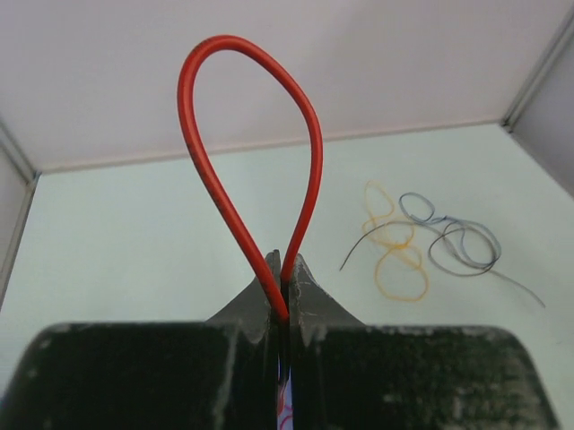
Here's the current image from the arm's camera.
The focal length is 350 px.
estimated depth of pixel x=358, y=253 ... 0.636 meters.
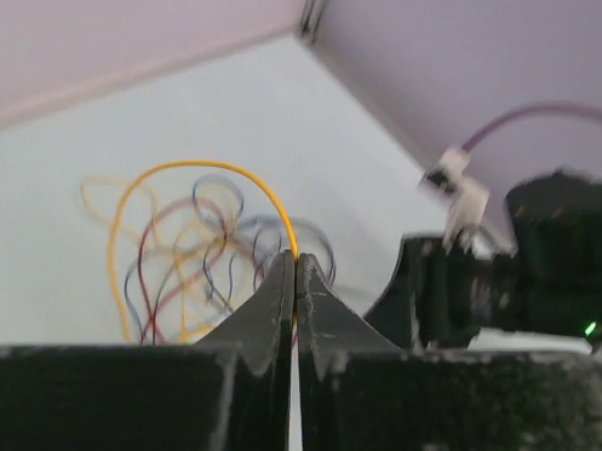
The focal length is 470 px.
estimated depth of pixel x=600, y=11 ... 0.540 meters.
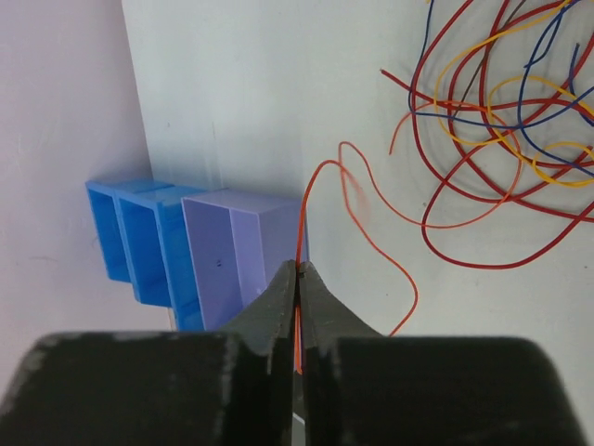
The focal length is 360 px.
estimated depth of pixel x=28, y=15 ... 0.582 meters.
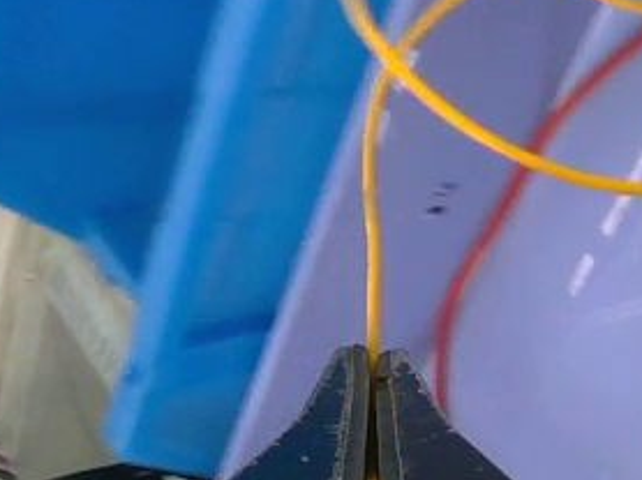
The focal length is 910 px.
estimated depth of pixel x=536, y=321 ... 0.273 meters.
